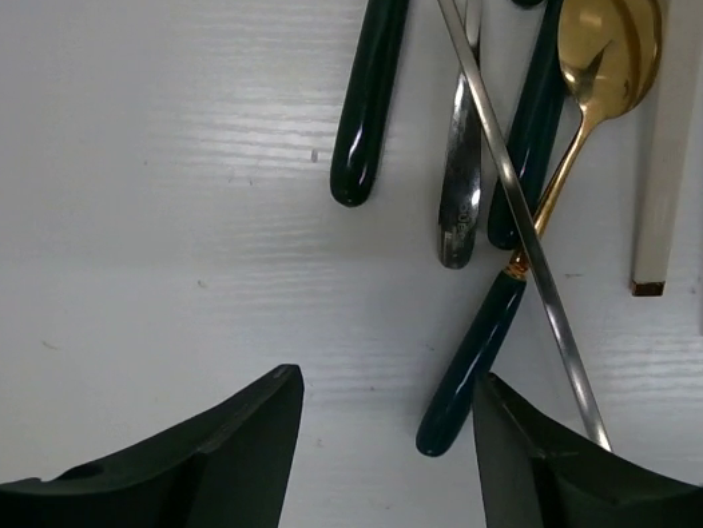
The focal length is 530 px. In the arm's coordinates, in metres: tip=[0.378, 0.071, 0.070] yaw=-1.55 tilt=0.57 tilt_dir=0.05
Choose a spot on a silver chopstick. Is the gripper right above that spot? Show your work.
Silver chopstick: pixel (527, 223)
Going straight down, the gripper lands at: (392, 322)
Offset right in the image: about 0.046 m
Offset up in the image: about 0.040 m
Image right, in the arm's axes = (cos(yaw), sin(yaw)) = (cos(-1.55), sin(-1.55)) = (0.021, -1.000)
Image up, in the arm's axes = (-sin(yaw), cos(yaw)) = (1.000, 0.021)
Move = offset right * image right + offset up * image up = 0.046 * (0.021, -1.000) + 0.040 * (1.000, 0.021) = (0.041, -0.045) m
New position = tip + move = (0.378, 0.071) + (0.041, -0.045) = (0.419, 0.026) m
Distance to move = sqrt(0.041^2 + (-0.045)^2) = 0.061 m
Lined up (within 0.02 m)? 0.061 >= 0.02, so no
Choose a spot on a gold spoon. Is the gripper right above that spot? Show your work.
Gold spoon: pixel (607, 50)
Going straight down, the gripper lands at: (392, 322)
Offset right in the image: about 0.066 m
Offset up in the image: about 0.093 m
Image right, in the arm's axes = (cos(yaw), sin(yaw)) = (cos(-1.55), sin(-1.55)) = (0.021, -1.000)
Image up, in the arm's axes = (-sin(yaw), cos(yaw)) = (1.000, 0.021)
Move = offset right * image right + offset up * image up = 0.066 * (0.021, -1.000) + 0.093 * (1.000, 0.021) = (0.094, -0.064) m
New position = tip + move = (0.378, 0.071) + (0.094, -0.064) = (0.472, 0.007) m
Distance to move = sqrt(0.094^2 + (-0.064)^2) = 0.114 m
Lined up (within 0.02 m)? 0.114 >= 0.02, so no
